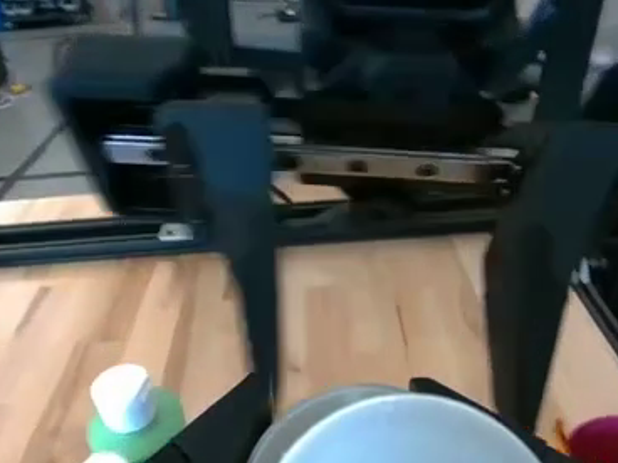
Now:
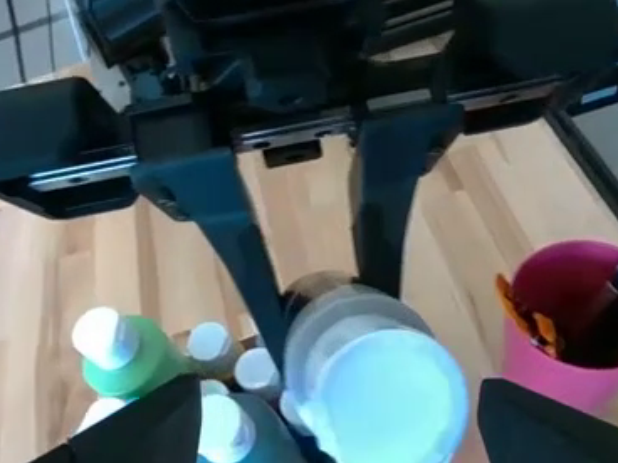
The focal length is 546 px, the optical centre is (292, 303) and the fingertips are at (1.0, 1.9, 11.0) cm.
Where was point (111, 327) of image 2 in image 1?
[136, 385]
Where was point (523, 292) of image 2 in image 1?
[578, 452]
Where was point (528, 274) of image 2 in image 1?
[584, 438]
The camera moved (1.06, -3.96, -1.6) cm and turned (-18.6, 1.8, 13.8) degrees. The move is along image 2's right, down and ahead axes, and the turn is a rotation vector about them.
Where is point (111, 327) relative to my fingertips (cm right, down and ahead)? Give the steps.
In image 1: (136, 385)
Lens distortion: small
Without the rotation = (136, 385) rotated by (18.6, -1.8, -13.8) degrees = (121, 245)
Shift in y = 245 - 327 = -82 px
Pixels from centre = 245 - 303 = -58 px
Depth = (focal length * move down - pixels from centre * move ahead) / shift = (546 * (-3.96) - (-58) * (-1.6)) / (-82) = (-2162.16 - 92.8) / (-82) = -2254.96 / (-82) = 27.5 cm
Right of the camera = (x - centre x) * depth / focal length = (111 - 292) * 27.5 / 546 = -9.1 cm
Down from the camera = (y - centre y) * depth / focal length = (327 - 303) * 27.5 / 546 = 1.2 cm
Offset = (right, down, depth) - fingertips = (-9.1, 1.2, 27.5) - (1.0, 1.9, 11.0) = (-10.1, -0.7, 16.5) cm
Would the fingertips close on that exact spot? no
